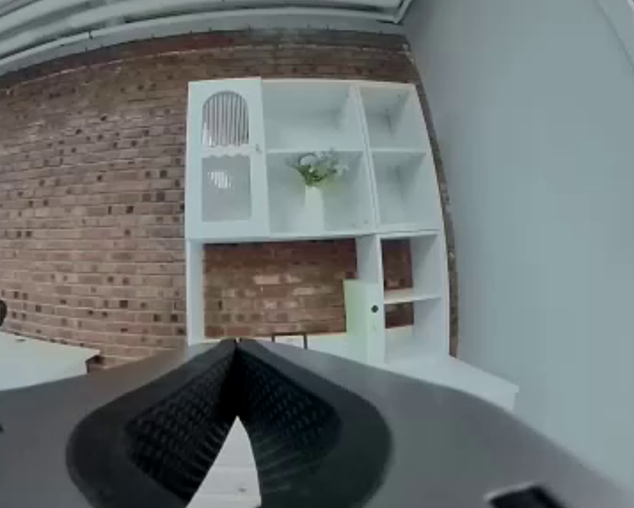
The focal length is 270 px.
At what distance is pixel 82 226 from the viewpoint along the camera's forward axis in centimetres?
104.8

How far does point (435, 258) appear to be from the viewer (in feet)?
3.78

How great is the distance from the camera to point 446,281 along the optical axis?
1.13m

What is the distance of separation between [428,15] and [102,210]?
7.391 feet

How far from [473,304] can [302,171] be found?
111.0 centimetres

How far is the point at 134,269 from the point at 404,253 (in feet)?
4.53

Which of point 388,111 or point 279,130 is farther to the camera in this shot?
point 388,111

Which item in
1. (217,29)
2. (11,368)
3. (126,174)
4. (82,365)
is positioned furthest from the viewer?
(217,29)

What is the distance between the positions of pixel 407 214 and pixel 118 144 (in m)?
1.58

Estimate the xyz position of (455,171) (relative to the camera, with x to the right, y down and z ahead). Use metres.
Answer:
(0.785, -0.426, 1.443)

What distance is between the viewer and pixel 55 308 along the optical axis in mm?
1001

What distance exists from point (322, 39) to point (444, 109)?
0.86 meters

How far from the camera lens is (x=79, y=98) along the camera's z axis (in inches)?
40.43

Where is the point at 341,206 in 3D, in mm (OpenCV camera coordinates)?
(122, -221, 1289)

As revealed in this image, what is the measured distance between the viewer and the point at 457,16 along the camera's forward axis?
1094 mm

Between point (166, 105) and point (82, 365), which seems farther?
point (166, 105)

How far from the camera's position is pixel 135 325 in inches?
43.88

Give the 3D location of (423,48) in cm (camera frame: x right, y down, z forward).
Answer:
(76.3, -124.6, 143.7)

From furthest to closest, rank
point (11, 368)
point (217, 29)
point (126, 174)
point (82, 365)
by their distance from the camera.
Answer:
point (217, 29), point (126, 174), point (82, 365), point (11, 368)

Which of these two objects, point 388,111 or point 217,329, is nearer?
point 217,329

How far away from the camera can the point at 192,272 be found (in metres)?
0.93

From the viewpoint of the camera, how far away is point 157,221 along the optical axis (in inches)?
45.29

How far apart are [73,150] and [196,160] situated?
950 mm
